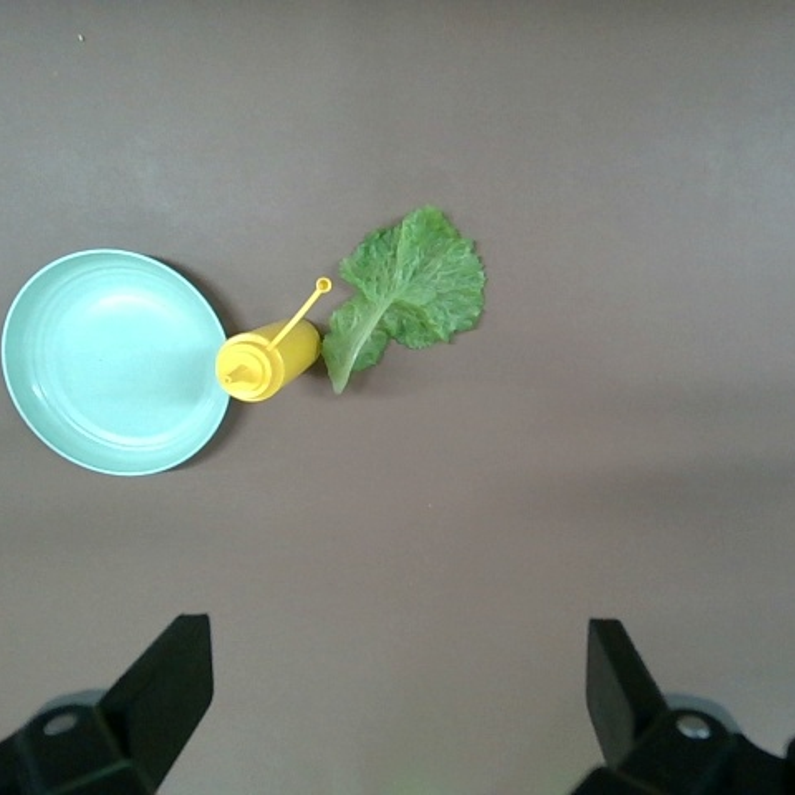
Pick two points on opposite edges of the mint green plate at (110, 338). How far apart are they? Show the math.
Real size ≈ 19.7 cm
Edges: (115, 250), (115, 474)
Apparent size = 474 - 250 = 224 px
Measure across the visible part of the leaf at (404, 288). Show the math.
Real size ≈ 13.9 cm
Edges: (330, 324), (475, 255)
Apparent size = √((475 - 330)² + (324 - 255)²) = 161 px
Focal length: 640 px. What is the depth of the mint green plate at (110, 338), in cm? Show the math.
Depth = focal length × real size / apparent size = 640 × 19.7 / 224 = 56.3 cm
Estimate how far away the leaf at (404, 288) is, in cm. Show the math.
Depth = focal length × real size / apparent size = 640 × 13.9 / 161 = 55.3 cm
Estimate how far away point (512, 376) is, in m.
0.585
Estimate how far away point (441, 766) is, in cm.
67.2
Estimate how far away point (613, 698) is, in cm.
12.3
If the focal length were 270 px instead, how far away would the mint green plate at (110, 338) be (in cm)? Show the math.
Depth = focal length × real size / apparent size = 270 × 19.7 / 224 = 23.7 cm
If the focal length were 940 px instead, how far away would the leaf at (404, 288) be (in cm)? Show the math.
Depth = focal length × real size / apparent size = 940 × 13.9 / 161 = 81.2 cm
